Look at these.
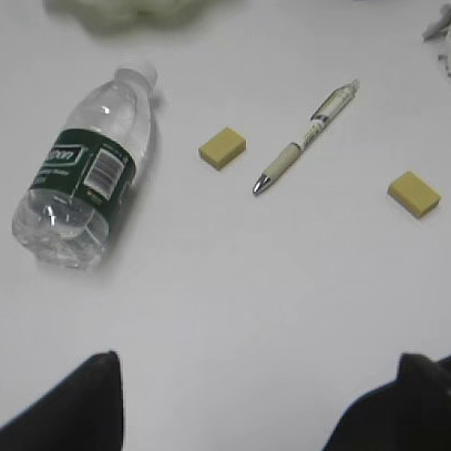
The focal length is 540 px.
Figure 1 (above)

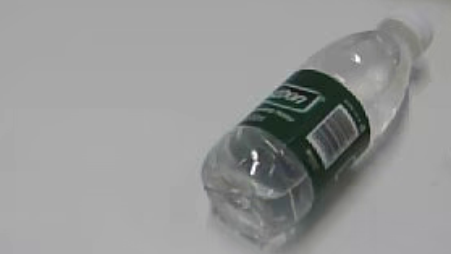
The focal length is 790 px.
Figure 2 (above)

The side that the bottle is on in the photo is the right.
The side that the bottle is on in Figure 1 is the left.
